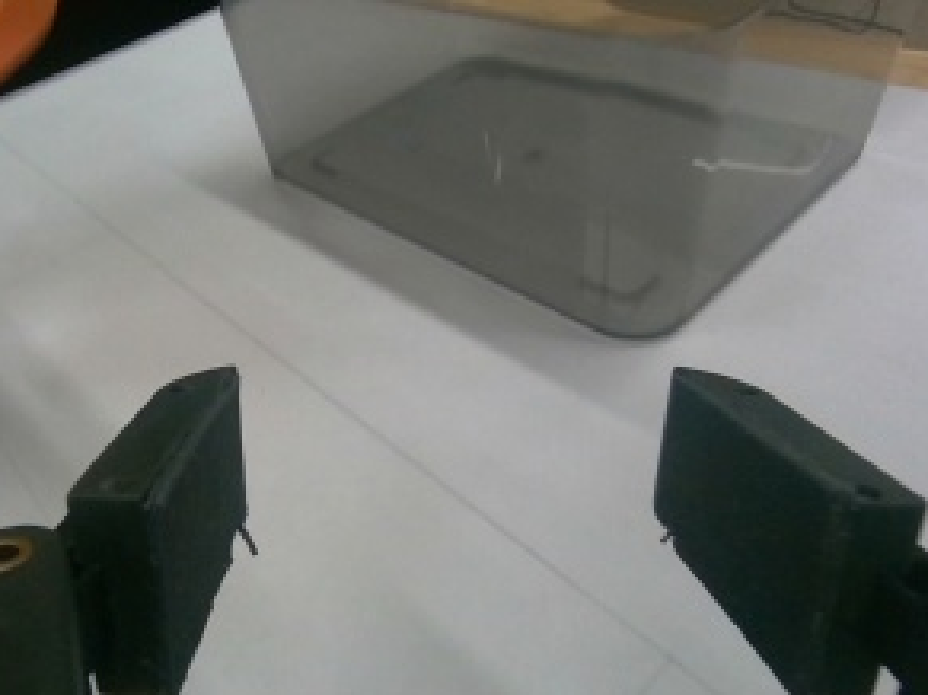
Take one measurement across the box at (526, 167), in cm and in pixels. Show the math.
Physical span: about 24.5 cm
Endpoints: (272, 167), (846, 167)
Span in the image = 846 - 272 = 574 px
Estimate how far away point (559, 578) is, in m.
0.176
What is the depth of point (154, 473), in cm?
6.8
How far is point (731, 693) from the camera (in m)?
0.151
